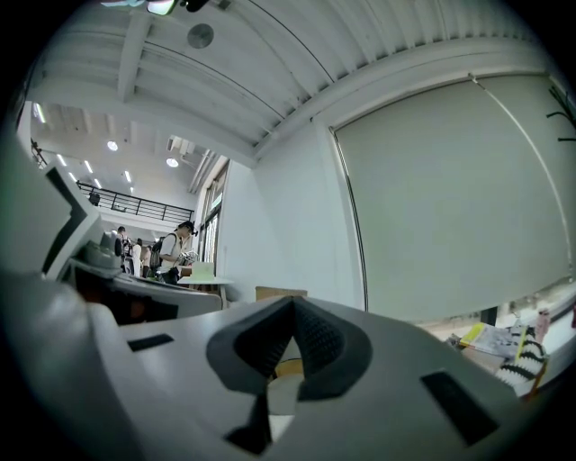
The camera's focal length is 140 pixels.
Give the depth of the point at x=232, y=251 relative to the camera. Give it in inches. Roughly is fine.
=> 76 inches.
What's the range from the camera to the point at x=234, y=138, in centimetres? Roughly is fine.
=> 156 centimetres.
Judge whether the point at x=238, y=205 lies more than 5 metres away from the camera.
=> No.
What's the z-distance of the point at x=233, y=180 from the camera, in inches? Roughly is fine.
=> 98 inches.
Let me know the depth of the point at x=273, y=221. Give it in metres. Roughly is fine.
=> 1.38 metres.
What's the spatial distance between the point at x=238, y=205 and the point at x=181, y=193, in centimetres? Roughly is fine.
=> 625 centimetres.
